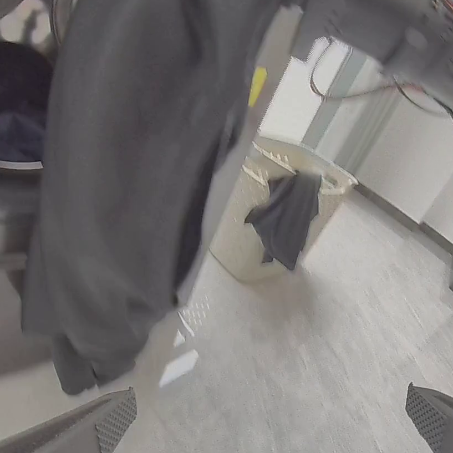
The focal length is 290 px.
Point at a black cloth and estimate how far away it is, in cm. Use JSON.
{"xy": [282, 220], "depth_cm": 63.0}
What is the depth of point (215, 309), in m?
0.679
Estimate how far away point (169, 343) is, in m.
0.549
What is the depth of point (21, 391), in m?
0.336
